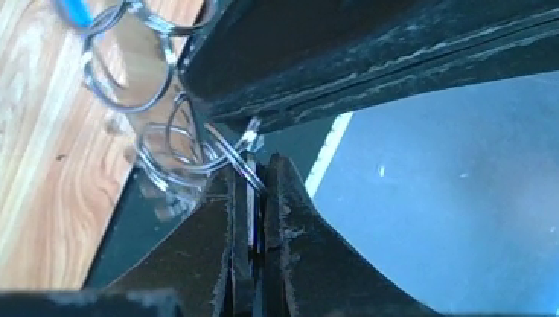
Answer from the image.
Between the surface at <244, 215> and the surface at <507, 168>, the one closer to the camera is the surface at <244, 215>.
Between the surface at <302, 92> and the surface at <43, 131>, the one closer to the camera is the surface at <302, 92>.
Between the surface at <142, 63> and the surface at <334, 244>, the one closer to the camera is the surface at <334, 244>.
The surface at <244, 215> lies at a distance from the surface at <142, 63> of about 28.9 cm.
